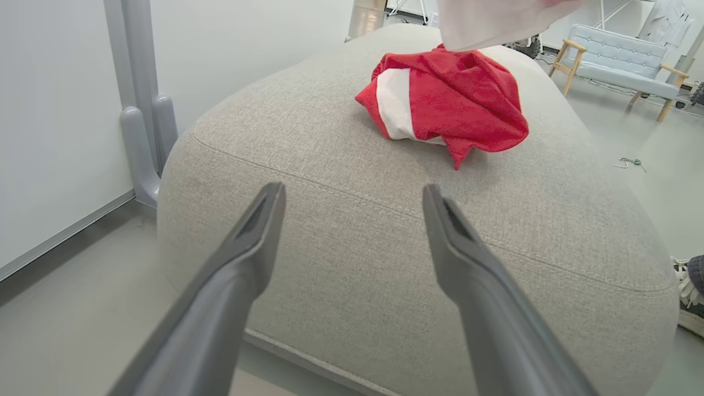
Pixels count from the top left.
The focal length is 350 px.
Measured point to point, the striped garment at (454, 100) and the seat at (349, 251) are 7 inches apart.
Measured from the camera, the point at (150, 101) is 23 inches away.
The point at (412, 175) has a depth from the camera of 13 inches.
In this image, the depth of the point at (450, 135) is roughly 13 inches.
